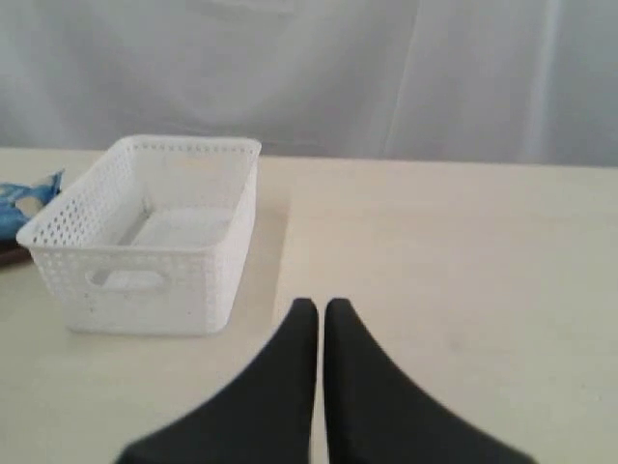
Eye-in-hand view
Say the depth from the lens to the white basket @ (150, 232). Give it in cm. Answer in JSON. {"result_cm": 50.2}
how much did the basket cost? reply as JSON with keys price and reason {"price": null, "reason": "can't tell the price from a photo"}
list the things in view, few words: White basket, blue item at left edge, table, pale curtain or sheet, black gripper fingers
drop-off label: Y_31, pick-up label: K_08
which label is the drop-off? The drop-off label is Y_31.
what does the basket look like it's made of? It looks like it's made of plastic.
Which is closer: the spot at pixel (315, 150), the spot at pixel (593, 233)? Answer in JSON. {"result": "spot at pixel (593, 233)"}
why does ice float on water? Ice floats because it is less dense than liquid water.
